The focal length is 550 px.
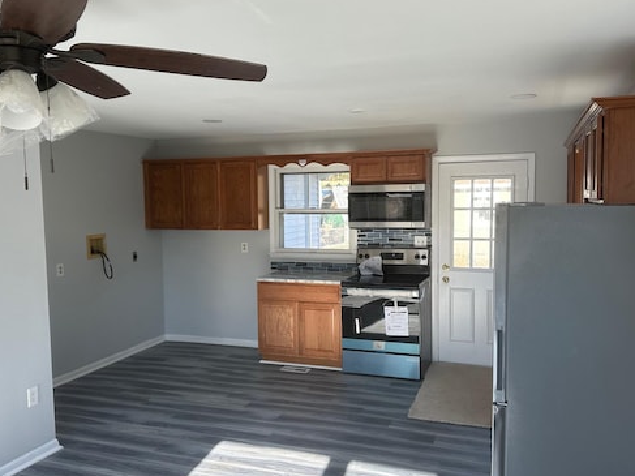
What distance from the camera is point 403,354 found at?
4.98 meters

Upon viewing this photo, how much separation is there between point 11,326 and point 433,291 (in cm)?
371

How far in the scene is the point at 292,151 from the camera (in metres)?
5.84

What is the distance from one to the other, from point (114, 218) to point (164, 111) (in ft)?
5.74

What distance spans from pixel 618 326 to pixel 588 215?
521 millimetres

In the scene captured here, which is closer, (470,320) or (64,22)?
(64,22)

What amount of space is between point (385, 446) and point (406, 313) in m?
1.48

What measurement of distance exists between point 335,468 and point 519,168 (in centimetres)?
322

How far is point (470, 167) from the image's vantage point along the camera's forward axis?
5301mm

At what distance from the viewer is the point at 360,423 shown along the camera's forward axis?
4.08m

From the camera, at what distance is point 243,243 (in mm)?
6088

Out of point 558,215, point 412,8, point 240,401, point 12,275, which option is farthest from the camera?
point 240,401

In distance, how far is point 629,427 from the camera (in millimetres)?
2569

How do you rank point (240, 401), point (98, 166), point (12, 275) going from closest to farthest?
point (12, 275) → point (240, 401) → point (98, 166)

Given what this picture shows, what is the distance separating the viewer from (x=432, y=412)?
167 inches

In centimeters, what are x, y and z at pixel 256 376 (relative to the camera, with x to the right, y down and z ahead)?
(-57, 129, 515)

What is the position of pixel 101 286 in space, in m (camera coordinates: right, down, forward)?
(-2.12, 0.47, 5.38)

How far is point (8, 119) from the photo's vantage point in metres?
1.57

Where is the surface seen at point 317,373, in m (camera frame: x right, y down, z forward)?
(0.00, 1.28, 5.22)

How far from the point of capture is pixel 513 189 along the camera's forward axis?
5207 mm

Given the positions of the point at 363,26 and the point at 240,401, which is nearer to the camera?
the point at 363,26

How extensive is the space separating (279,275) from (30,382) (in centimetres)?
261
